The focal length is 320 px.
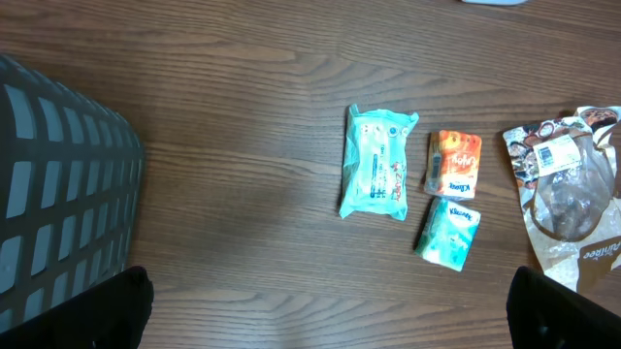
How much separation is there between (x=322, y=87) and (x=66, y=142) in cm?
25.8

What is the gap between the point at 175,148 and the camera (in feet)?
1.160

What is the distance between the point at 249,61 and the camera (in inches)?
14.02

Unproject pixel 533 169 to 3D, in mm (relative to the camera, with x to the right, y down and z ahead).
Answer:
(266, -8, 374)

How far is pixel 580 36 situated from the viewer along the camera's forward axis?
398 mm

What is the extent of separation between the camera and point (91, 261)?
0.232 m

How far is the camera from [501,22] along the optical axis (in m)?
0.385

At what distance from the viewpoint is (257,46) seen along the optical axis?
1.168ft

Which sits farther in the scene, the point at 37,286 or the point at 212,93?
the point at 212,93

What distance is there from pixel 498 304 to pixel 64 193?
477mm

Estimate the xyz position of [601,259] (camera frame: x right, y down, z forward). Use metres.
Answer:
(0.354, 0.103, 0.382)

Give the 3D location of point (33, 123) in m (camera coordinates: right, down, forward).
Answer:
(-0.131, -0.024, 0.147)

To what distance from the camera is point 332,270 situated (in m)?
0.382

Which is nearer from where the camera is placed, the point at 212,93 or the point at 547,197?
the point at 212,93

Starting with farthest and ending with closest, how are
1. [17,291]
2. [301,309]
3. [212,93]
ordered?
[301,309]
[212,93]
[17,291]

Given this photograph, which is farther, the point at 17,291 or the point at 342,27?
the point at 342,27

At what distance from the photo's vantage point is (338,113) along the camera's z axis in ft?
1.215

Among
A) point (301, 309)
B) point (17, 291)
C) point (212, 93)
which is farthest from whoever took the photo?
point (301, 309)

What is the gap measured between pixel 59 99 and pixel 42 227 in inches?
2.82

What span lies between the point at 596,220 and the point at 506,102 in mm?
181

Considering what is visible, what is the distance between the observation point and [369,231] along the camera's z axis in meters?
0.384

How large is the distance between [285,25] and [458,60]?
8.36 inches

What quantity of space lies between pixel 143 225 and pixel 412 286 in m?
0.331
